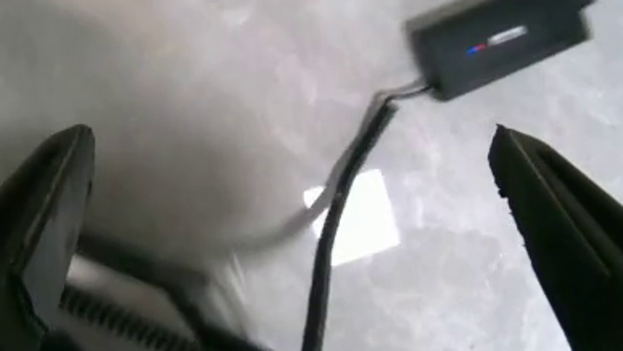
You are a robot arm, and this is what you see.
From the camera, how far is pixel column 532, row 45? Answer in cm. 66.1 centimetres.
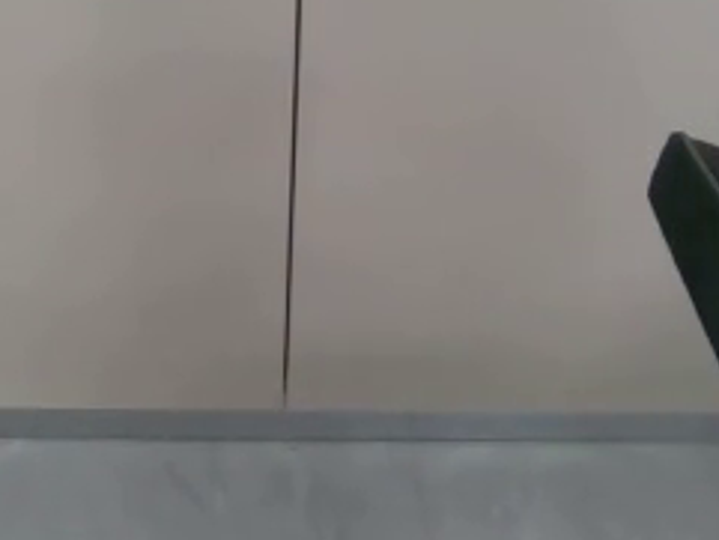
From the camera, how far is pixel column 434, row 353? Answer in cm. 72.0 centimetres.
